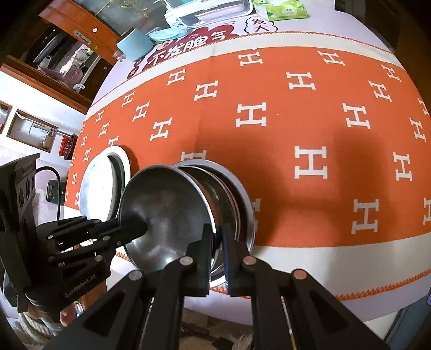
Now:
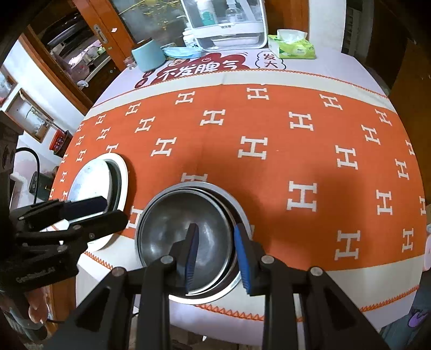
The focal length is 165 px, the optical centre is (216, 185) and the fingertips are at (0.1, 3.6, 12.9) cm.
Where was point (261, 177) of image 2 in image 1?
[263, 144]
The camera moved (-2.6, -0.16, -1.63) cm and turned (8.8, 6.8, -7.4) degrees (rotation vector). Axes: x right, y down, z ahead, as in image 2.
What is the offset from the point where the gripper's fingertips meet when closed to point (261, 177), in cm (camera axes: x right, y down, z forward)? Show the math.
In image 1: (263, 144)
Lens distortion: small
Without the rotation = (263, 144) rotated by (-8.8, -6.8, 7.4) degrees = (245, 176)
Shift in x = 245 − 261 = -16 px
Pixels from centre = 245 − 216 = 29 px
Depth = (focal length × move right − pixels from centre × move ahead) ÷ shift = (165 × (-2.6) − 29 × (-1.63)) ÷ (-16) = (-429 − (-47.27)) ÷ (-16) = -381.73 ÷ (-16) = 23.9 cm
Right of the camera ≈ 6.8 cm
Down from the camera ≈ -1.2 cm
Offset = (right, down, depth) − fingertips = (6.8, -1.2, 23.9) − (0.1, 3.6, 12.9) = (6.7, -4.8, 11.0) cm
Would the fingertips close on that exact spot? no
